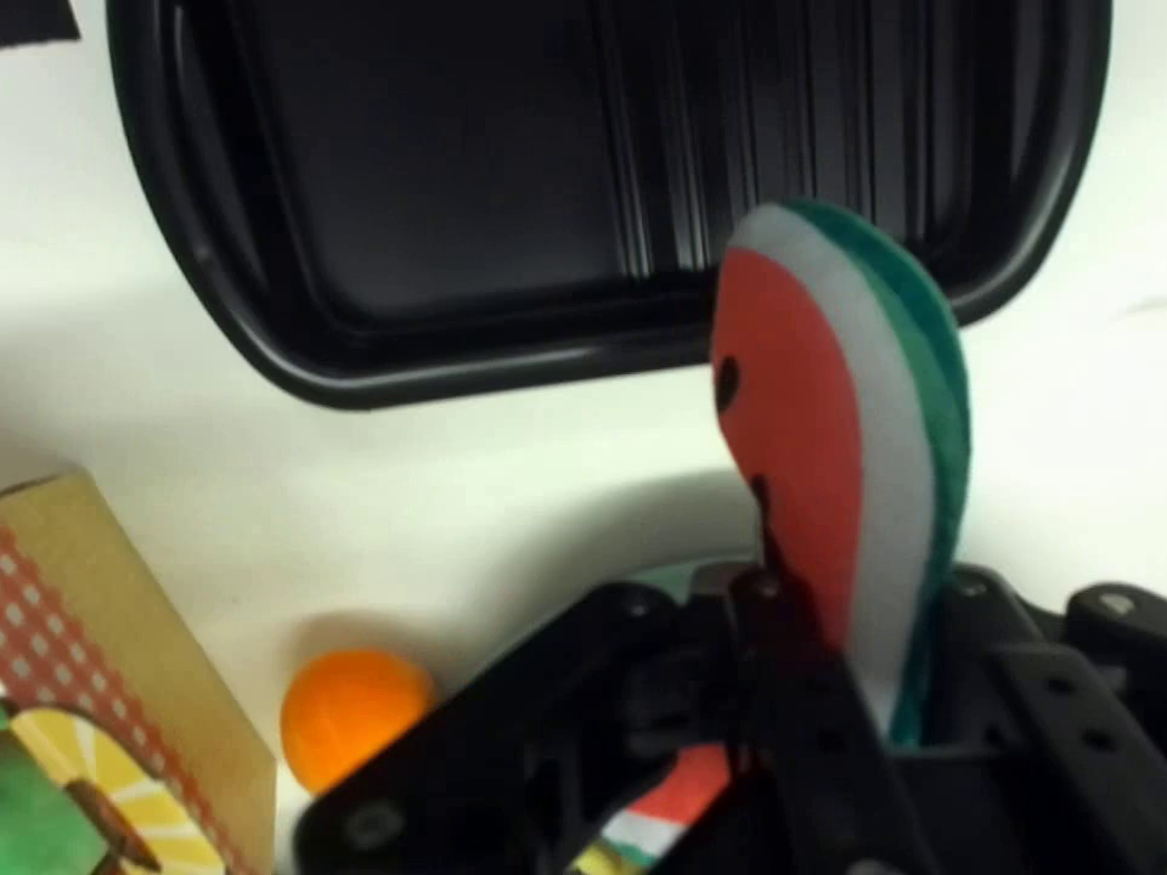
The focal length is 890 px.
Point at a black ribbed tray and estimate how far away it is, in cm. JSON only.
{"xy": [446, 170], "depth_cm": 26.4}
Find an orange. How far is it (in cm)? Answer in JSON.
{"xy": [355, 718], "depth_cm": 30.0}
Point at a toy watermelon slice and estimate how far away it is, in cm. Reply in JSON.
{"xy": [805, 402], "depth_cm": 13.5}
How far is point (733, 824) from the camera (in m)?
0.09
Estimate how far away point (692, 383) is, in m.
0.29
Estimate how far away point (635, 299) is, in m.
0.28
